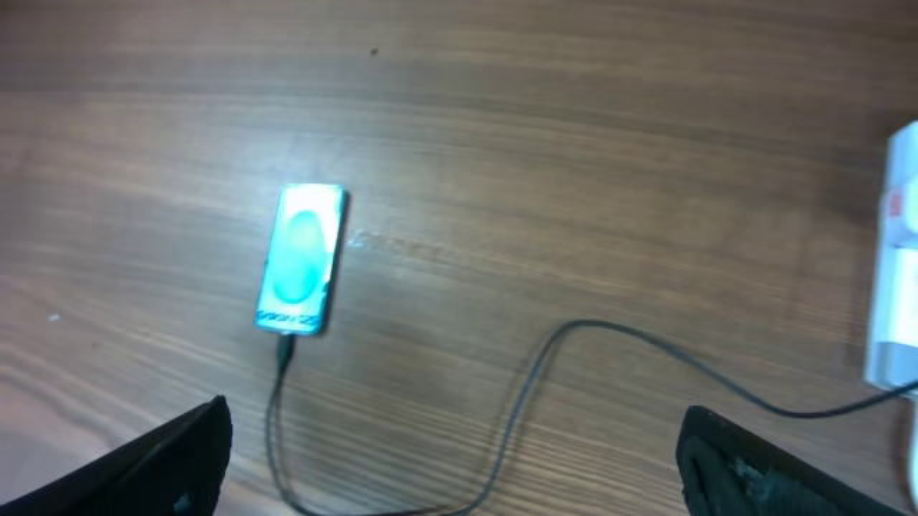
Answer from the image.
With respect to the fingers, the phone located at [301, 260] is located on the left.
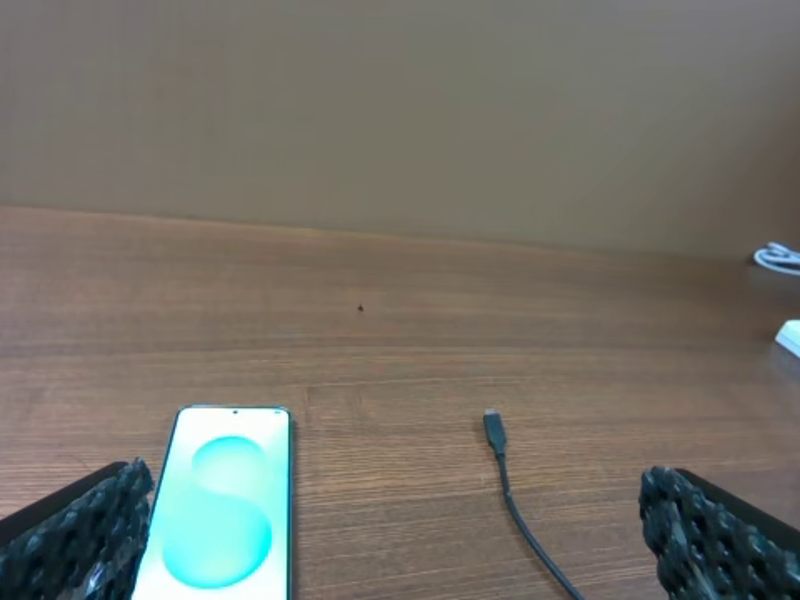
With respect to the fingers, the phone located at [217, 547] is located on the left.
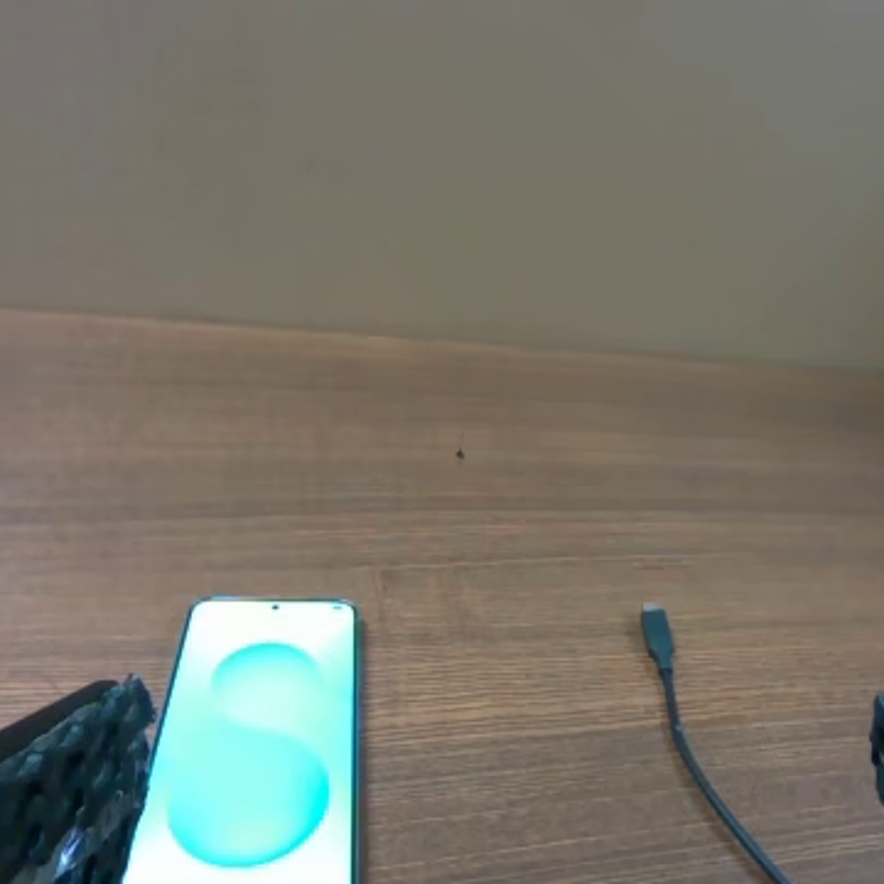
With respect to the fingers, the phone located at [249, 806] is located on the left.
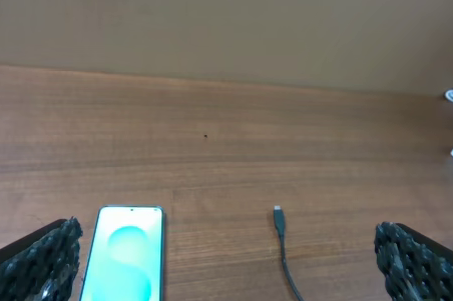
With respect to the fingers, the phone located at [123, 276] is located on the left.
